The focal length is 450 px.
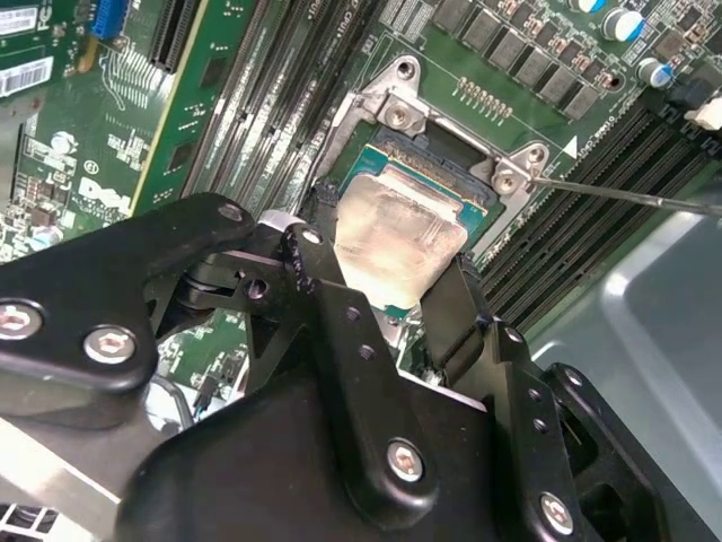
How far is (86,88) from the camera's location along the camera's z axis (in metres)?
0.149

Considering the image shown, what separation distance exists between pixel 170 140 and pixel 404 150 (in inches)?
2.99

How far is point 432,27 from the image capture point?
13.7 cm

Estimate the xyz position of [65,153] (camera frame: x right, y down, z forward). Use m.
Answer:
(-0.106, -0.042, 0.160)

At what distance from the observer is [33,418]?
2.19 inches

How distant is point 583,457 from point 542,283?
104mm

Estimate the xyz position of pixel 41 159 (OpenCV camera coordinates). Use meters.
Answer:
(-0.118, -0.041, 0.164)

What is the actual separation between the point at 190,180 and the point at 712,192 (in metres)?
0.193

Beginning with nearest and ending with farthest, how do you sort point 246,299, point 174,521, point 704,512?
1. point 174,521
2. point 246,299
3. point 704,512

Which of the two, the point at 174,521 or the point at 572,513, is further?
the point at 572,513

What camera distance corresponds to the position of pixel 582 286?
0.630 feet

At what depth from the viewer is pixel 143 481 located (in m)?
0.052

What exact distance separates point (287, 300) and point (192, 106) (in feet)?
0.232

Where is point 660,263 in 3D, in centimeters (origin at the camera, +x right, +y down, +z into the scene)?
(11.9, -0.2, 17.5)

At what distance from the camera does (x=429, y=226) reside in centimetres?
14.1

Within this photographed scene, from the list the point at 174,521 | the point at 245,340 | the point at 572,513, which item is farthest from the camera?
the point at 245,340

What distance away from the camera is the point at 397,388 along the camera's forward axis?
7.4 cm

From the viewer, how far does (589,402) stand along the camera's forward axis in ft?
0.341

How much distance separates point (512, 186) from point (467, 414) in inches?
3.92

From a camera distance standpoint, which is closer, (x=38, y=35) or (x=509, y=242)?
(x=38, y=35)

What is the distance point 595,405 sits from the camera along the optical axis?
0.339 feet

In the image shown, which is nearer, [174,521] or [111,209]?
[174,521]

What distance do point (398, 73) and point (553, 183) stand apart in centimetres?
6.3
